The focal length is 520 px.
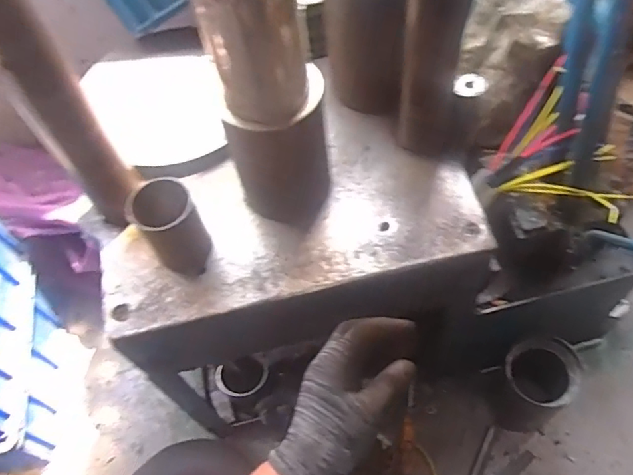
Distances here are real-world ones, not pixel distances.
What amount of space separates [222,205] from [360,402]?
1.291ft

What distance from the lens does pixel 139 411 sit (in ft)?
3.246

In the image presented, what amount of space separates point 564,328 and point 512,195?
1.025 ft

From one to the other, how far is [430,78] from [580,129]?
0.682 ft

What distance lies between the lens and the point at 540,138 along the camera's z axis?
0.716 m

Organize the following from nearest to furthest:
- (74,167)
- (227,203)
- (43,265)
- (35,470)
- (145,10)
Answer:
(74,167) < (227,203) < (145,10) < (35,470) < (43,265)

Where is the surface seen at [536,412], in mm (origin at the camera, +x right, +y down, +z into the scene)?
(401, 321, 899)

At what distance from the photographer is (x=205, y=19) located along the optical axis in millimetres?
479

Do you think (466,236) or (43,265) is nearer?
(466,236)

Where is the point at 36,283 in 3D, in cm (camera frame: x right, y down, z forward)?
(-52.9, 9.5, 102.6)

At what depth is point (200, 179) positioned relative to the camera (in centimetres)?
69.0

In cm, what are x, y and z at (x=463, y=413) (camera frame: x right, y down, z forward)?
(26.2, 31.6, 88.6)

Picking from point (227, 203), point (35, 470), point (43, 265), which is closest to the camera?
point (227, 203)

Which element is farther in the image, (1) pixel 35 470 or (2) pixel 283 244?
(1) pixel 35 470

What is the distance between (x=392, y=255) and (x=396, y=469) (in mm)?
434

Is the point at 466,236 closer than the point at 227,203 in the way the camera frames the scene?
Yes

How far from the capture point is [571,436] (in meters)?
0.876

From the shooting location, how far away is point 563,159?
0.713 m

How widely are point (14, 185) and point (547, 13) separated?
3.337ft

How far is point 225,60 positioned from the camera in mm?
504

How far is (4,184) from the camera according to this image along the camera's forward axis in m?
1.093

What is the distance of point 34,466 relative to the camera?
0.911 meters

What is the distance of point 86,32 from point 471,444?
3.471 feet
